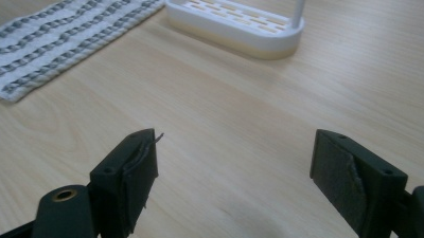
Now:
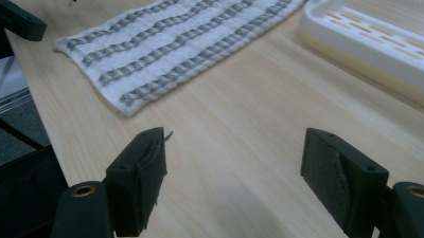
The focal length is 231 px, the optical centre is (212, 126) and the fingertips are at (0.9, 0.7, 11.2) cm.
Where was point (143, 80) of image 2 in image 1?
[25, 72]
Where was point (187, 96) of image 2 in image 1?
[69, 81]
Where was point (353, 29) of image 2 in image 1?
[206, 9]
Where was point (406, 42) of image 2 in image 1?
[243, 14]
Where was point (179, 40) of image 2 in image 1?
[63, 37]
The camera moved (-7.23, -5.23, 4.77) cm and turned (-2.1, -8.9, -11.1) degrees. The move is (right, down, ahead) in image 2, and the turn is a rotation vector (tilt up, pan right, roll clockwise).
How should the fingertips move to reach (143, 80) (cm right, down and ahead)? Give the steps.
Same point in image 1: (25, 72)
Lens distortion: small
Corrected for the turn = (25, 72) rotated by (2.1, 8.9, 11.1) degrees = (89, 40)
Shift in x = 89 - 143 = -54 px
Pixels from centre = 89 - 212 = -123 px
Depth = (focal length · move right - pixels from centre · move ahead) / shift = (231 · (-7.23) - (-123) · 4.77) / (-54) = (-1670.13 - (-586.71)) / (-54) = -1083.42 / (-54) = 20.1 cm
Right of the camera = (x - centre x) · depth / focal length = (143 - 212) · 20.1 / 231 = -6.0 cm
Down from the camera = (y - centre y) · depth / focal length = (80 - 126) · 20.1 / 231 = -4.0 cm
Offset = (right, down, depth) - fingertips = (-6.0, -4.0, 20.1) - (0.9, 0.7, 11.2) = (-6.9, -4.7, 8.9) cm
Is that point where the fingertips would close? no
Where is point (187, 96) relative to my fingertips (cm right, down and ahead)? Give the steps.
Same point in image 1: (69, 81)
Lens distortion: small
Corrected for the turn = (69, 81) rotated by (2.1, 8.9, 11.1) degrees = (124, 54)
Shift in x = 124 - 187 = -63 px
Pixels from centre = 124 - 212 = -88 px
Depth = (focal length · move right - pixels from centre · move ahead) / shift = (231 · (-7.23) - (-88) · 4.77) / (-63) = (-1670.13 - (-419.76)) / (-63) = -1250.37 / (-63) = 19.8 cm
Right of the camera = (x - centre x) · depth / focal length = (187 - 212) · 19.8 / 231 = -2.1 cm
Down from the camera = (y - centre y) · depth / focal length = (96 - 126) · 19.8 / 231 = -2.6 cm
Offset = (right, down, depth) - fingertips = (-2.1, -2.6, 19.8) - (0.9, 0.7, 11.2) = (-3.0, -3.3, 8.6) cm
Is that point where the fingertips would close? no
